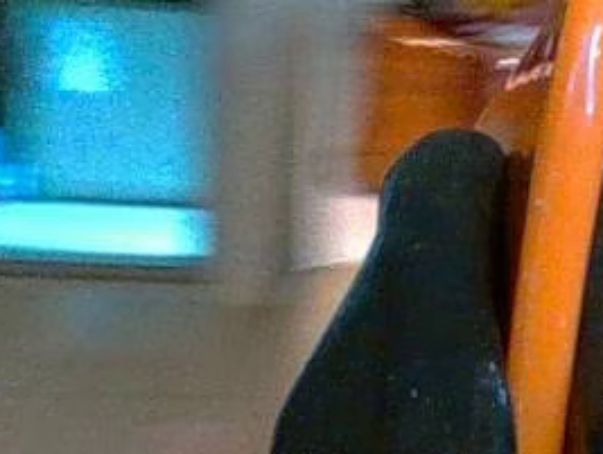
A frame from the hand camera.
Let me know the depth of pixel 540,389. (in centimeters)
6.3 centimeters
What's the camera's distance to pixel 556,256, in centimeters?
6.4 centimeters
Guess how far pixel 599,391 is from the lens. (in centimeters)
6.0 centimeters
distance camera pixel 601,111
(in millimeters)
66 millimeters
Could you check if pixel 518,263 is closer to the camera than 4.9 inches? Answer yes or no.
Yes
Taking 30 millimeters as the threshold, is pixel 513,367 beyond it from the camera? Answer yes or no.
Yes
